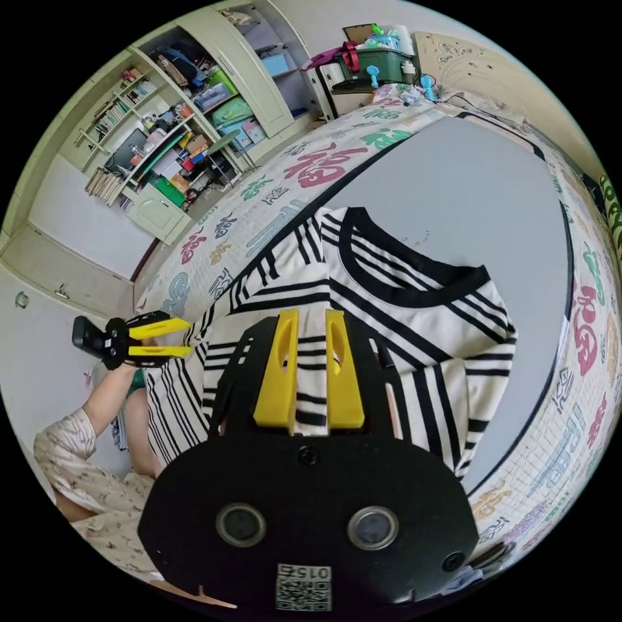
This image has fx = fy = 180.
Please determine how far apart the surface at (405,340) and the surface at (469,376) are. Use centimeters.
approx. 11.5 centimetres
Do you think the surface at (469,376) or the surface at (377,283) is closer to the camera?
the surface at (469,376)
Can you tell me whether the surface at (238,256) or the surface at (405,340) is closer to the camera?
the surface at (405,340)
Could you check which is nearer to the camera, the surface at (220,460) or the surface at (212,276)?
the surface at (220,460)
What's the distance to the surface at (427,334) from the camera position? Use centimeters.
approx. 25.1 centimetres
